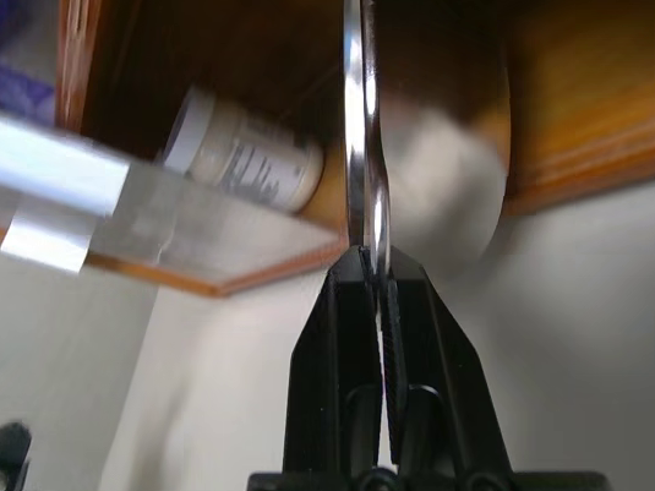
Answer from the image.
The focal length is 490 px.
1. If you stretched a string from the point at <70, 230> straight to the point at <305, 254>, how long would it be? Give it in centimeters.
Roughly 14.8 cm in a straight line.
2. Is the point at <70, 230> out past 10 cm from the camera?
yes
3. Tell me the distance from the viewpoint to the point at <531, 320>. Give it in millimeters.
Roughly 163 mm from the viewpoint.
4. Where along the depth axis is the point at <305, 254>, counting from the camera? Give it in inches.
The point at <305, 254> sits about 11.6 in away.
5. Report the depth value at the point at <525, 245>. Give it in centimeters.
Maybe 17.2 cm.
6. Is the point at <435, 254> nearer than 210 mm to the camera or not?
yes
